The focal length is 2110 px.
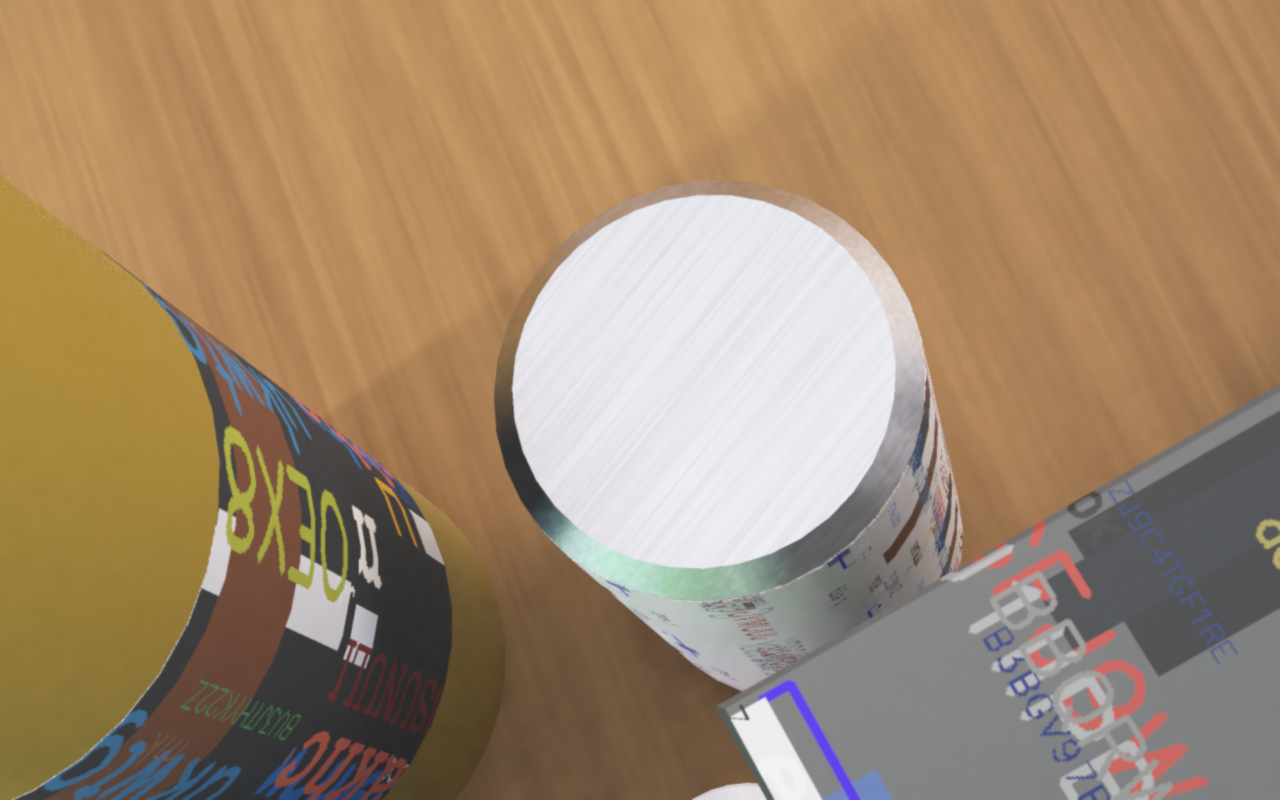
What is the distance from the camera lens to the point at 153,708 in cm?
28.9

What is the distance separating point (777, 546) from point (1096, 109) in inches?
6.95

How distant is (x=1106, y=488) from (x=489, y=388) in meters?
0.260

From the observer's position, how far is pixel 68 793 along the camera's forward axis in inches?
11.49

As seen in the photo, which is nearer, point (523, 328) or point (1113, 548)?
point (1113, 548)

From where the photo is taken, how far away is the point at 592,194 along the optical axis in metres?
0.460

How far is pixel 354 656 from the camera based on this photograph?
0.347 metres

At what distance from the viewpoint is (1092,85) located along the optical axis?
444 millimetres

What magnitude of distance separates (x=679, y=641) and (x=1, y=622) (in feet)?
0.488

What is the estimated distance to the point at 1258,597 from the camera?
0.651 ft

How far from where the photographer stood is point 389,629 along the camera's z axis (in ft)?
1.187

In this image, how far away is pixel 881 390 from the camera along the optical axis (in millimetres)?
309

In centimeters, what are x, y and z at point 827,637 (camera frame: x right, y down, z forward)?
(3.2, 4.0, 35.7)

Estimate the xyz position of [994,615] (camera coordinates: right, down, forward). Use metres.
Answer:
(0.034, 0.021, 0.203)

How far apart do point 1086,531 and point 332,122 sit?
1.002 ft

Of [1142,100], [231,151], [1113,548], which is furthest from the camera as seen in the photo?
[231,151]

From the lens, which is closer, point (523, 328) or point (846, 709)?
point (846, 709)

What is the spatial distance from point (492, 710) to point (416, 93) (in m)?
0.141

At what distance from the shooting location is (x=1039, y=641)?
201mm

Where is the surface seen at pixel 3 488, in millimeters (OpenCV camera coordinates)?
(-70, 10, 233)

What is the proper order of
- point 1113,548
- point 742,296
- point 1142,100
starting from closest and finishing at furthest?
point 1113,548 < point 742,296 < point 1142,100

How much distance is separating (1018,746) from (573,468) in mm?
127
